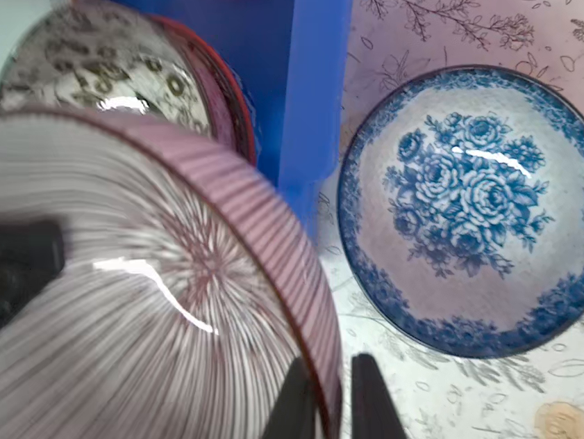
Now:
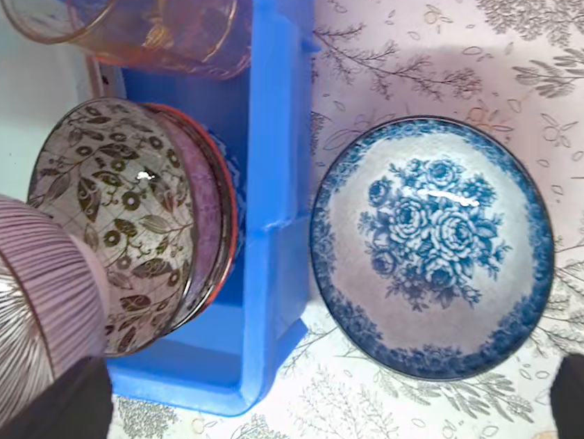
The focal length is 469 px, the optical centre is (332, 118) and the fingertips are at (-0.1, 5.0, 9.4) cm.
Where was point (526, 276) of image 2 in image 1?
[574, 253]
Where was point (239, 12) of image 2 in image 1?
out of view
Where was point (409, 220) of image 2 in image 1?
[438, 178]
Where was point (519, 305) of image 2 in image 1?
[565, 284]
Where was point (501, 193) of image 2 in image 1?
[551, 160]
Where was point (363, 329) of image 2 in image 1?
[389, 296]
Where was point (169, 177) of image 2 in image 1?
[166, 106]
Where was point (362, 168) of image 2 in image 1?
[399, 117]
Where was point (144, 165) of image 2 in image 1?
[136, 90]
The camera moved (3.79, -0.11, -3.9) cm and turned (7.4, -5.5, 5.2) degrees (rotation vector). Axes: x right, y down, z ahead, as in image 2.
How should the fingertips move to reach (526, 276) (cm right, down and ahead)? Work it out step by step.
In image 1: (574, 253)
Lens distortion: small
Corrected for the turn = (574, 253) rotated by (-7.4, 5.5, -5.2) degrees = (663, 304)
Disparity in x = 663 − 526 = 137 px
Pixels from centre = 663 − 332 = 331 px
Depth = (focal length × move right − pixels from centre × move ahead) / disparity = (469 × 3.79 − 331 × (-3.9)) / 137 = (1777.51 − (-1290.9)) / 137 = 3068.41 / 137 = 22.4 cm
Right of the camera ≈ 9.3 cm
Down from the camera ≈ 7.1 cm
Offset = (right, down, depth) − fingertips = (9.3, 7.1, 22.4) − (-0.1, 5.0, 9.4) = (9.4, 2.1, 13.0) cm
If I closed now, would that point be between the fingertips? no
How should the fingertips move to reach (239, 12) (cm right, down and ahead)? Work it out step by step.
In image 1: out of view, so can't triangulate
Depth ≈ 27.2 cm
Right of the camera ≈ -5.4 cm
Down from the camera ≈ -5.7 cm
Offset = (right, down, depth) − fingertips = (-5.4, -5.7, 27.2) − (-0.1, 5.0, 9.4) = (-5.3, -10.7, 17.8) cm
If I closed now, would that point be between the fingertips? no
